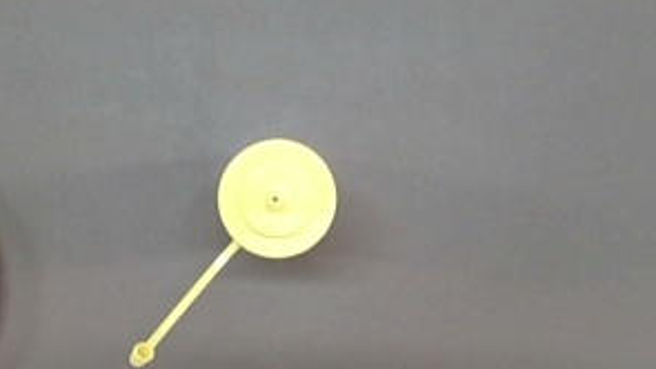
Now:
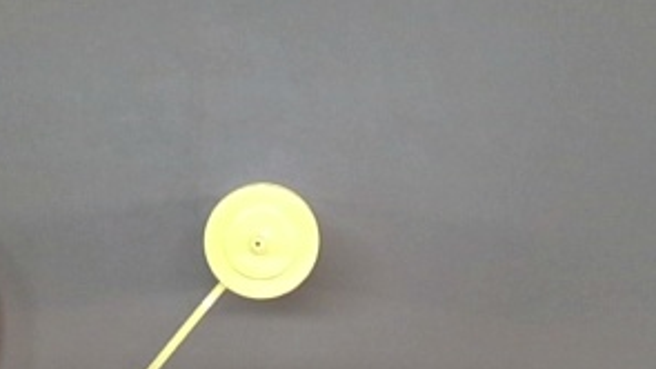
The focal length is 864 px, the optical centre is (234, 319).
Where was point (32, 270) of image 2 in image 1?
[37, 229]
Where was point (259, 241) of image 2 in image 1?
[276, 196]
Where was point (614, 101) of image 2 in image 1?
[639, 63]
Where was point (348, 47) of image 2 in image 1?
[365, 3]
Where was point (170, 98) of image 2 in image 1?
[181, 54]
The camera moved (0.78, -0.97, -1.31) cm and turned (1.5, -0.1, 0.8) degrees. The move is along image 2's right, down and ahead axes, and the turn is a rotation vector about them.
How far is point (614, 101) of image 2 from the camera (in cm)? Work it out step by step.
In image 1: (639, 63)
Lens distortion: small
With the camera's turn undone = (639, 63) rotated by (-1.5, 0.1, -0.8) degrees = (634, 82)
Disparity in x = 634 − 614 = 20 px
Pixels from centre = 634 − 234 = 400 px
Depth = (focal length × move right − pixels from centre × move ahead) ÷ disparity = (864 × 0.78 − 400 × (-1.31)) ÷ 20 = (673.92 − (-524)) ÷ 20 = 1197.92 ÷ 20 = 59.9 cm
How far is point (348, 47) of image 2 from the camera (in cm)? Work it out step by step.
In image 1: (365, 3)
Lens distortion: small
With the camera's turn undone = (365, 3) rotated by (-1.5, 0.1, -0.8) degrees = (361, 27)
Disparity in y = 27 − 47 = -20 px
Pixels from centre = 27 − 319 = -292 px
Depth = (focal length × move down − pixels from centre × move ahead) ÷ disparity = (864 × (-0.97) − (-292) × (-1.31)) ÷ (-20) = (-838.08 − 382.52) ÷ (-20) = -1220.6 ÷ (-20) = 61.0 cm
